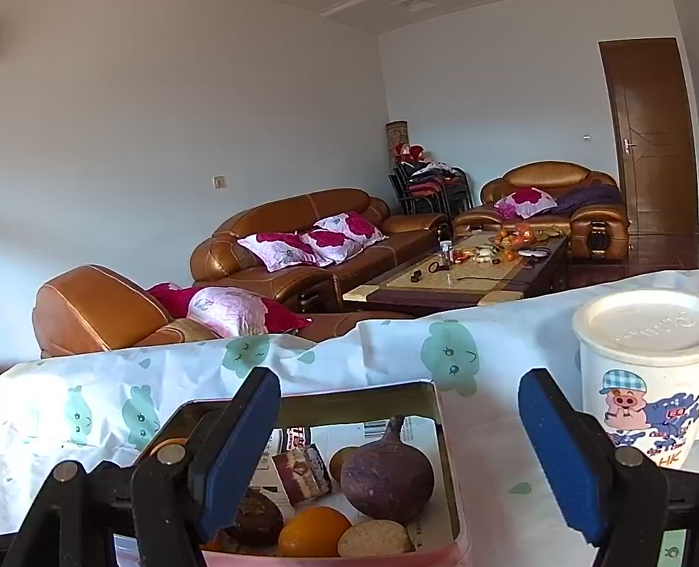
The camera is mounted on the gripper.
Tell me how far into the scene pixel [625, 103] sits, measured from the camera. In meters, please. Around 3.040 meters
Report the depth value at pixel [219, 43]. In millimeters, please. Around 2714 millimeters
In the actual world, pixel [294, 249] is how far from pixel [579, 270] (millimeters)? Around 2191 millimeters
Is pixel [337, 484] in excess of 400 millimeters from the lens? Nope
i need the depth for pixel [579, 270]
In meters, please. Around 2.796 meters
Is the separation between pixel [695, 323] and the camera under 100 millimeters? Nope
